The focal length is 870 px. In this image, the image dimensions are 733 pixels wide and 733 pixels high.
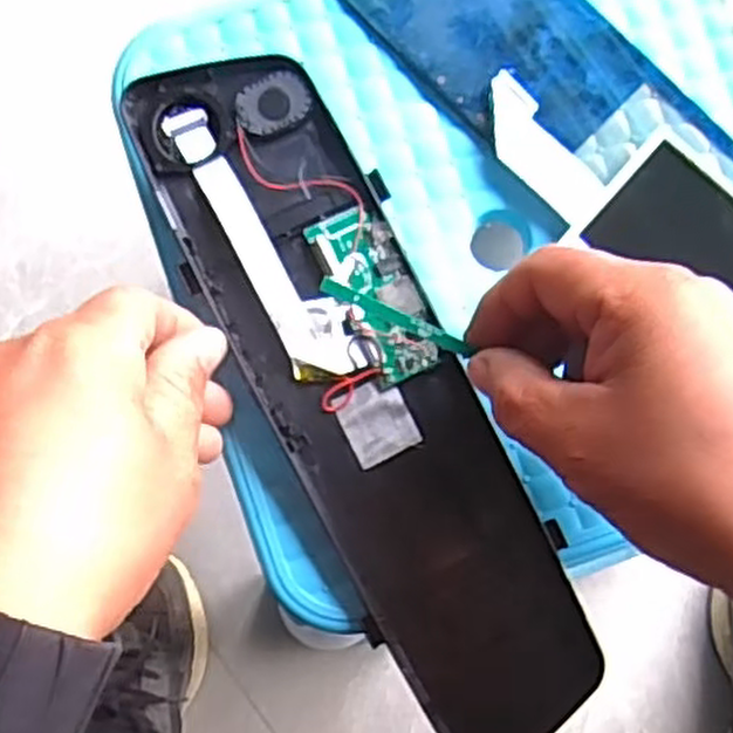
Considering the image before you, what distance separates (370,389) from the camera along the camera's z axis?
33.9cm

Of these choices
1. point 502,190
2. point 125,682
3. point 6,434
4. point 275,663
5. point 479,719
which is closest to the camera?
point 6,434

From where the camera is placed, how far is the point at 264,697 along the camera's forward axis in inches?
30.49

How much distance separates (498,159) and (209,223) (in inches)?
4.68

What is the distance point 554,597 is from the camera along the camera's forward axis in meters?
0.332

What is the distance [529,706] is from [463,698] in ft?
0.086

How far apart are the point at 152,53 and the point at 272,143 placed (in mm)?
71

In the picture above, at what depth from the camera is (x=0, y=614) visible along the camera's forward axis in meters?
0.211

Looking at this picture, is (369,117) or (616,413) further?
(369,117)

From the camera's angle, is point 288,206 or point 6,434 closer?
point 6,434

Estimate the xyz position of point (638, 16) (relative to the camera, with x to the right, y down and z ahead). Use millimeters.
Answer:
(115, -146, 371)

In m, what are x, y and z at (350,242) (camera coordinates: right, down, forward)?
(-0.006, -0.047, 0.339)

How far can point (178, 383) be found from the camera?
0.297 meters

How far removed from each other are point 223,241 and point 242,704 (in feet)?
1.854

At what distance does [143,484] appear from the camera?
0.251 meters

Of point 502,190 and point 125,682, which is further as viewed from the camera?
point 125,682

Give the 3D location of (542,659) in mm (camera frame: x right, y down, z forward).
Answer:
(69, 114, 329)

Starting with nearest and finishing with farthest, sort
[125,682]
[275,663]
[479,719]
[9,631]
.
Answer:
[9,631] < [479,719] < [125,682] < [275,663]

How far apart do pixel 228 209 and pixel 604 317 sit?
0.504 ft

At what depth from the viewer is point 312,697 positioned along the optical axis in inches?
30.29

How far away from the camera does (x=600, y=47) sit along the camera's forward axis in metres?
0.364

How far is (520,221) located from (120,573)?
21.6cm

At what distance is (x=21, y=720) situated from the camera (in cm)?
21.1
